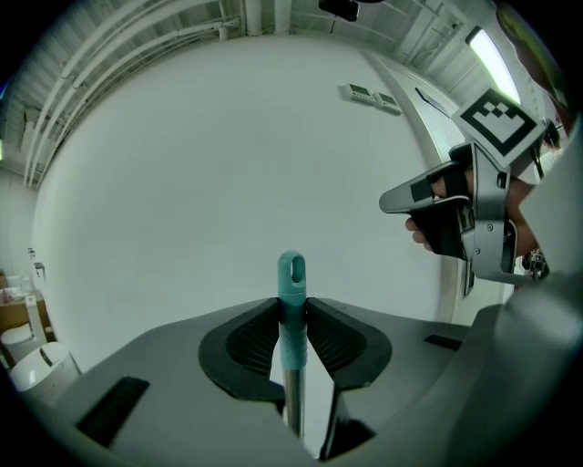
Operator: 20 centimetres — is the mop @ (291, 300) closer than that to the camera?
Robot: Yes
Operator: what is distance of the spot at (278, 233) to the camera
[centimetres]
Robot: 23.7
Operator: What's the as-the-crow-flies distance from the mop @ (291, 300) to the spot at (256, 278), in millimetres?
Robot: 147
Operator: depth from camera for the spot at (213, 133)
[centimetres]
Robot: 25.1
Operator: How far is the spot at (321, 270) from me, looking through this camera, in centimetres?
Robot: 23.5
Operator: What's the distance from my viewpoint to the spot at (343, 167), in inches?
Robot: 10.4
